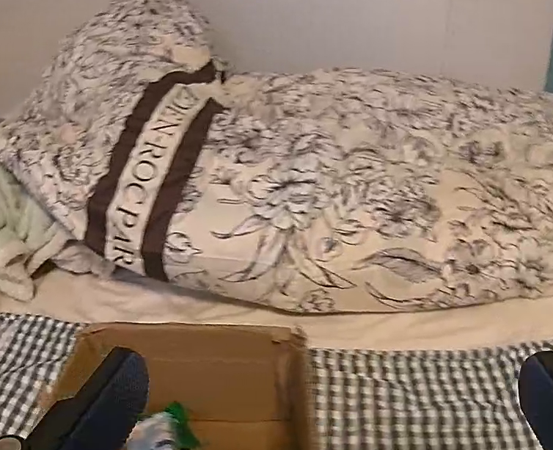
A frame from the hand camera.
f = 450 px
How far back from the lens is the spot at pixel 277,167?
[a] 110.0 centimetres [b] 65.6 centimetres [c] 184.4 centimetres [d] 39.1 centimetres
[b] 65.6 centimetres
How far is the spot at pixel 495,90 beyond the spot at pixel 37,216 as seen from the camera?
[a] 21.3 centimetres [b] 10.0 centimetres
[a] 21.3 centimetres
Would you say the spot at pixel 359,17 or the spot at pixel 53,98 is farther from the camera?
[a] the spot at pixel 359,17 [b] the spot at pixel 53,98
[a] the spot at pixel 359,17
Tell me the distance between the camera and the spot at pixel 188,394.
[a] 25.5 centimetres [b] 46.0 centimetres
[b] 46.0 centimetres
